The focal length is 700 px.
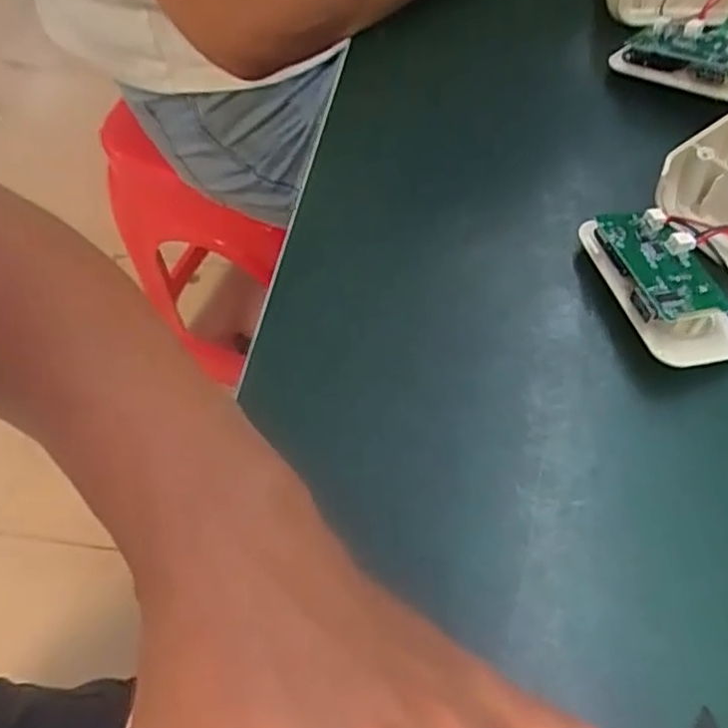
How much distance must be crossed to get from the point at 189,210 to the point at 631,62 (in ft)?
1.887

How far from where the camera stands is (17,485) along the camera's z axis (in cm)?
103.9

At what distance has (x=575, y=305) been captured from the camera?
271mm

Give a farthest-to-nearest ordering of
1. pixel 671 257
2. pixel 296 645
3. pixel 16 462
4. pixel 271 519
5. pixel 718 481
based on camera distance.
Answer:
pixel 16 462 → pixel 671 257 → pixel 718 481 → pixel 271 519 → pixel 296 645

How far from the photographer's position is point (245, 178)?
0.658m

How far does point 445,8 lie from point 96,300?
0.277 meters

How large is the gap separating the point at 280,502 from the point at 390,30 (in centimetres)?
29.6

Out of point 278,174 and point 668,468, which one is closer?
point 668,468

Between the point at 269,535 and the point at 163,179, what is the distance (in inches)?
26.60

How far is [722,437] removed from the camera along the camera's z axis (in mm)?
232

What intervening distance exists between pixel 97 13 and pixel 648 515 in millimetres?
550

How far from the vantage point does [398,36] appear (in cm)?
39.6

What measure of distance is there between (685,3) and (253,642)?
38.0 centimetres

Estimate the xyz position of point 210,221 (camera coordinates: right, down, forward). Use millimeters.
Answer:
(-168, -160, 799)

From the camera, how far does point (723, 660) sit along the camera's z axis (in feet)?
0.657

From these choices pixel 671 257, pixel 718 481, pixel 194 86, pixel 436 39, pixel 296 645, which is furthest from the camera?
pixel 194 86

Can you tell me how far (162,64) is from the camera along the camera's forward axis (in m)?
0.591

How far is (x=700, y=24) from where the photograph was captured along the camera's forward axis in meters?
0.322

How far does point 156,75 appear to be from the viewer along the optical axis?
0.607 meters

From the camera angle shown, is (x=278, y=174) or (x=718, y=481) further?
(x=278, y=174)

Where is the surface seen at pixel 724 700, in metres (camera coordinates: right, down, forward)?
(0.106, 0.099, 0.197)

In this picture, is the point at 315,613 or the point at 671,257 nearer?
the point at 315,613

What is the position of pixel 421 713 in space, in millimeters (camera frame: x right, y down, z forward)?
(13, 79, 160)
